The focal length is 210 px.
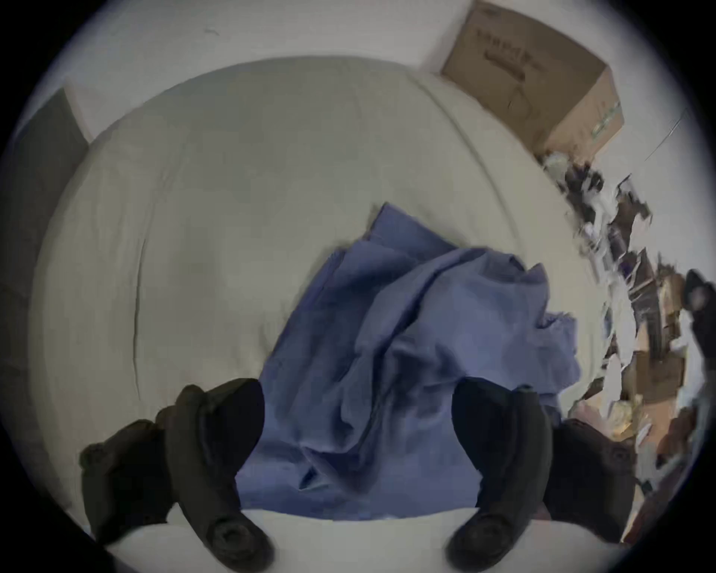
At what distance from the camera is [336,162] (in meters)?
0.21

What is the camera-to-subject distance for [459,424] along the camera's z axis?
0.07 m

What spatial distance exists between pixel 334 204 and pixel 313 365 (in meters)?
0.14

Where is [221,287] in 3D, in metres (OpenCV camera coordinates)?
(-0.109, 0.000, 0.147)

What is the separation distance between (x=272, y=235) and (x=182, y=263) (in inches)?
3.45

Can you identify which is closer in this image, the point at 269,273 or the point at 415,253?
the point at 269,273

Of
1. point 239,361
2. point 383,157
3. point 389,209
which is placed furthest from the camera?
point 383,157

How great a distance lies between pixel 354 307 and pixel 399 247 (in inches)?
2.81

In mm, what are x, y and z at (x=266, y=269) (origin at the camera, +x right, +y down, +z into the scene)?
(-73, -15, 160)

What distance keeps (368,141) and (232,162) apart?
0.17 meters

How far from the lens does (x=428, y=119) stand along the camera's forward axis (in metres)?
0.30

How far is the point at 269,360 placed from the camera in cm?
14.0

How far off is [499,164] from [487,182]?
0.364ft

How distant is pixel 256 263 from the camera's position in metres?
0.16

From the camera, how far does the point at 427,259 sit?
0.19m

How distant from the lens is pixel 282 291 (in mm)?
158

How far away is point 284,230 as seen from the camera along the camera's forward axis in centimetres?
17.3

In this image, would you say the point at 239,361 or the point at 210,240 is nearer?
the point at 239,361

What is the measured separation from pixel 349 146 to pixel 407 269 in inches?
6.77

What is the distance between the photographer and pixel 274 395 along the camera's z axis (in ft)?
0.44

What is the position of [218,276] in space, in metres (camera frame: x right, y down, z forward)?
(-0.114, -0.009, 0.149)

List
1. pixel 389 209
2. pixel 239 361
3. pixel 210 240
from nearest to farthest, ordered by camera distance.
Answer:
pixel 239 361, pixel 210 240, pixel 389 209

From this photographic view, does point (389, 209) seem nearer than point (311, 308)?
No
